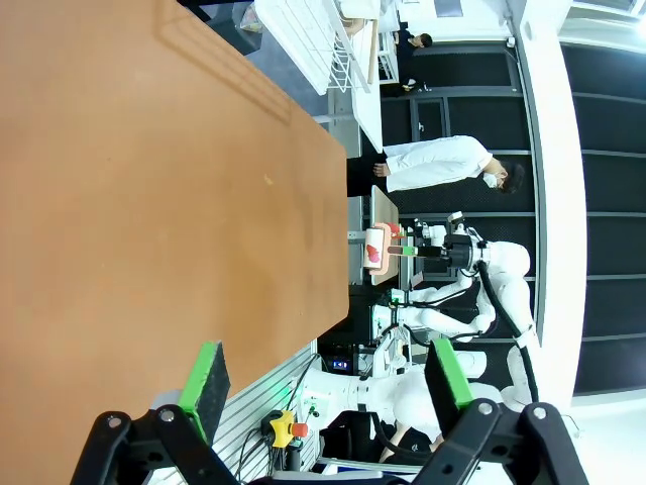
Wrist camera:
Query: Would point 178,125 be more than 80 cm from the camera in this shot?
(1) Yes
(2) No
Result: 2
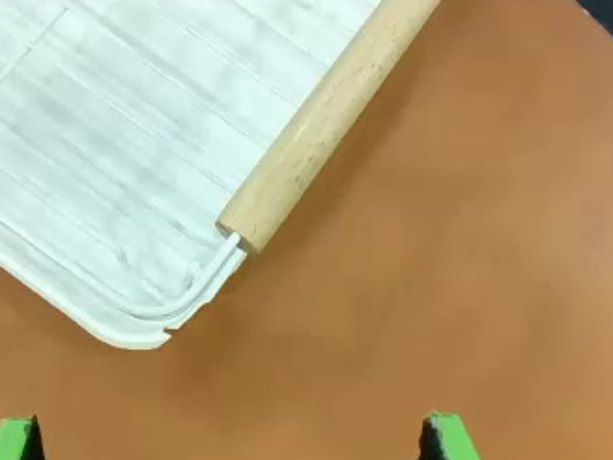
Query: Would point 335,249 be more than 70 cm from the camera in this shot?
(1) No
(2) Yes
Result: 1
